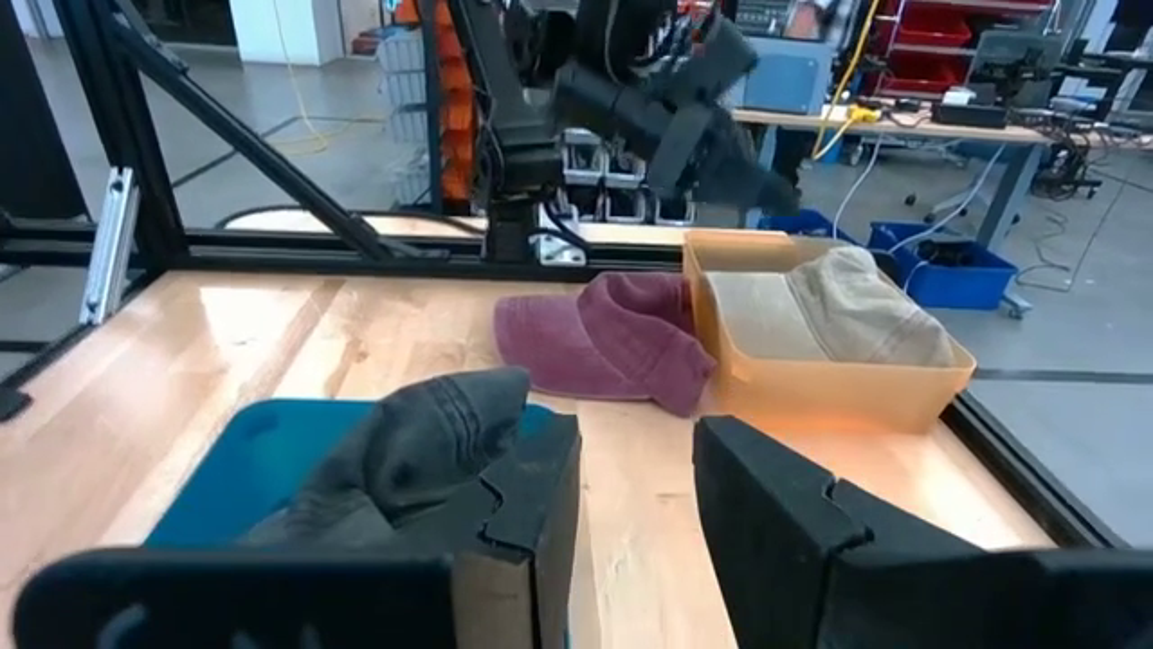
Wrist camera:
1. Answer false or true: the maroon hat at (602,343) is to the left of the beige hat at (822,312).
true
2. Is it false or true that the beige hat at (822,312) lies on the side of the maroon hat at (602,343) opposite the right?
false
